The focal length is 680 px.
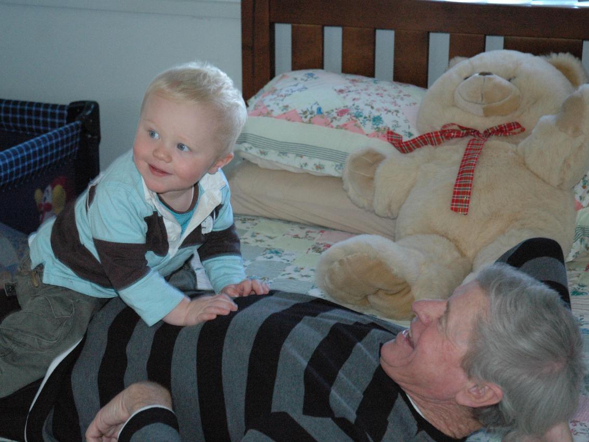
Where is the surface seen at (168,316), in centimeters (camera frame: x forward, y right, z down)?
(125, -23, 17)

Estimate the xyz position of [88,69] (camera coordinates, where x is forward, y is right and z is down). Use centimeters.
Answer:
(299, -91, -67)

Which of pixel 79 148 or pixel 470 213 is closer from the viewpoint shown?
pixel 470 213

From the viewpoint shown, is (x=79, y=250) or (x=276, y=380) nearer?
(x=276, y=380)

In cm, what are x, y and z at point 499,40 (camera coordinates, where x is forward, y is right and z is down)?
(236, 71, -62)

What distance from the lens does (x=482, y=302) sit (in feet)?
3.38

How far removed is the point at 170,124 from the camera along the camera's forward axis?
1200mm

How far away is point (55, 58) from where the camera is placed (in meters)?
3.03

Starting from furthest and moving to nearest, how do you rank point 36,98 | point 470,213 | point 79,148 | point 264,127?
point 36,98 → point 79,148 → point 264,127 → point 470,213

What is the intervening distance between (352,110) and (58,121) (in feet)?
4.12

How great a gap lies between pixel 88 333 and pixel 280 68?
5.17 feet

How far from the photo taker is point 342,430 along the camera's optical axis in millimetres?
1007

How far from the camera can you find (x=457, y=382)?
41.0 inches

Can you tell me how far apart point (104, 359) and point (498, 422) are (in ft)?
2.27

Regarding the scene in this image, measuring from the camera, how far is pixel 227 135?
4.20 feet

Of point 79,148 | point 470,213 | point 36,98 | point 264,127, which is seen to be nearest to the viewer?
point 470,213

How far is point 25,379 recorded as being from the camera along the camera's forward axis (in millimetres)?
1286

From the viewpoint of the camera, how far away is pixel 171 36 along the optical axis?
281 cm

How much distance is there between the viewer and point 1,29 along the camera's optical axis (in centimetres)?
306

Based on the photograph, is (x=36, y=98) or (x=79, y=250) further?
(x=36, y=98)

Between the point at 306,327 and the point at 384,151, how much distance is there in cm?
91

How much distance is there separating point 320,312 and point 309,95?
106 centimetres

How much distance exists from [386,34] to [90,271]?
1582mm
